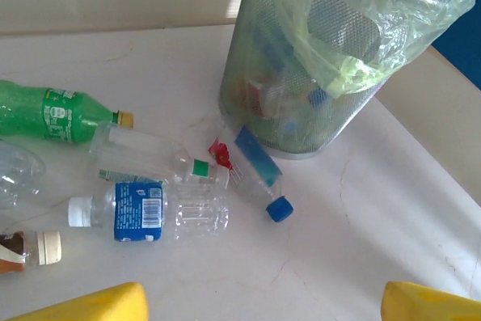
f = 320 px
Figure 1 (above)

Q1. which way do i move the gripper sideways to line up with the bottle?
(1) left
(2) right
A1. (1) left

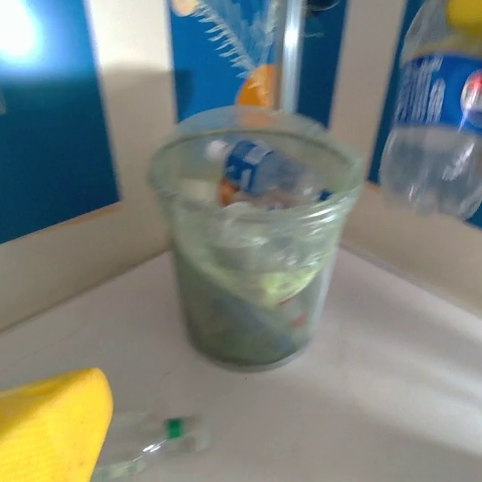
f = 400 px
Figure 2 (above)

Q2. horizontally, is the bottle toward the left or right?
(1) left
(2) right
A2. (2) right

